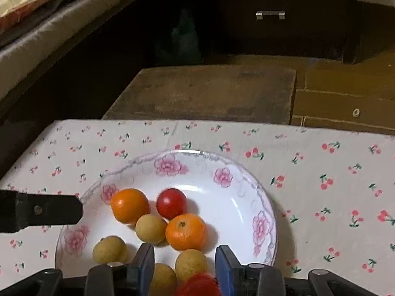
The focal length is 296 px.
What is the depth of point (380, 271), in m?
0.190
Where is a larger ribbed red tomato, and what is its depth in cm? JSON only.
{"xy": [197, 295], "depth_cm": 19.1}
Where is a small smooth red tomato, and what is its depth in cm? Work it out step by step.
Pixel: (171, 202)
Opposite edges: (156, 210), (185, 195)
Size in pixels = sqrt((185 - 156)^2 + (210 - 195)^2) = 33 px
Physical size ≈ 2.8 cm
Distance = focal length * physical size / size in pixels = 296 * 2.8 / 33 = 25.1 cm
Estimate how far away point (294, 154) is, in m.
0.286
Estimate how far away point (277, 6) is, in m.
0.766
